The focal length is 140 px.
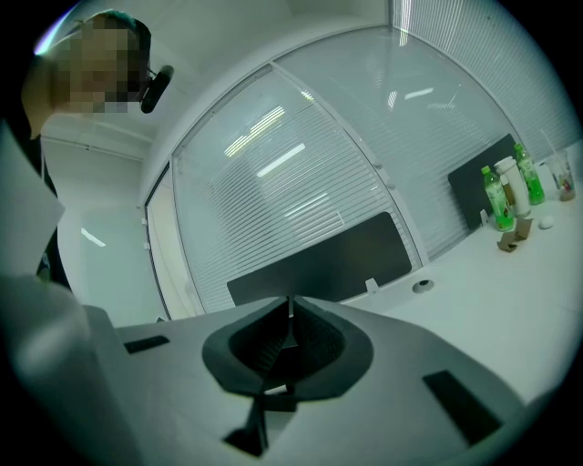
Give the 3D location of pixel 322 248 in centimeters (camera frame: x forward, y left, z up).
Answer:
(49.3, -11.8, -6.4)

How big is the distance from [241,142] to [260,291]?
824mm

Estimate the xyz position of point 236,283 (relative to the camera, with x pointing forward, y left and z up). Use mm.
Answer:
(631, 270, -264)

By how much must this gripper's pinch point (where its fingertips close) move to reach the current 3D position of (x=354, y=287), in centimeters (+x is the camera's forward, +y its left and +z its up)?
(34.4, -23.9, -15.3)

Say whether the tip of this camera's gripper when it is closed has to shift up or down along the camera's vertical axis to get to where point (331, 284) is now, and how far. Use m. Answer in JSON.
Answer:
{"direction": "down", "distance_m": 0.148}

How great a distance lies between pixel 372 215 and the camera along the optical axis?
0.465 meters

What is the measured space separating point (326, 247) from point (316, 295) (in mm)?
194

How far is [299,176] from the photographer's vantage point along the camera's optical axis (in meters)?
0.572

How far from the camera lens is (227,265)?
701 millimetres

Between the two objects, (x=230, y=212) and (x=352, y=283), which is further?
(x=230, y=212)

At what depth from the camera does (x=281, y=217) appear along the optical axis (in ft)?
1.955

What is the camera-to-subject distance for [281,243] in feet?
1.941

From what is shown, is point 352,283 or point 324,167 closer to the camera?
point 352,283

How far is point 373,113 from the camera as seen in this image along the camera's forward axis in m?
0.443

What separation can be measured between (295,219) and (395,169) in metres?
0.451

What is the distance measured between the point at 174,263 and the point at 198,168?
4.745ft

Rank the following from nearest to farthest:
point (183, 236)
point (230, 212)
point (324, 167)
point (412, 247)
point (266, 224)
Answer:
point (412, 247)
point (324, 167)
point (266, 224)
point (230, 212)
point (183, 236)

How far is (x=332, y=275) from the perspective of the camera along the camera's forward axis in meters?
0.479

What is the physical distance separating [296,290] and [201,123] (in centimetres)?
149.1

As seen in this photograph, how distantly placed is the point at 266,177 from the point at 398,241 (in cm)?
61.4

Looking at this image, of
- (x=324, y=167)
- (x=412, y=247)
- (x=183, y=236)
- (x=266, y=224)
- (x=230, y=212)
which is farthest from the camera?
(x=183, y=236)

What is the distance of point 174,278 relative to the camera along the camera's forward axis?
1.482 m

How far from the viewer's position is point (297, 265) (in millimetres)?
525

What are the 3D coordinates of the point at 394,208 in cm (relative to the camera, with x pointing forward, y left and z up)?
(43.0, -38.2, 8.0)

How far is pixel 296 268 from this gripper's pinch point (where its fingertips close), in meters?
0.432

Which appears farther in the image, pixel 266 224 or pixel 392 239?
pixel 266 224

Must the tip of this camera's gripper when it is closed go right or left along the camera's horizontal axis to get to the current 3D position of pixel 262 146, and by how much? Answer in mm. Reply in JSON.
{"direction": "left", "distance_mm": 141}
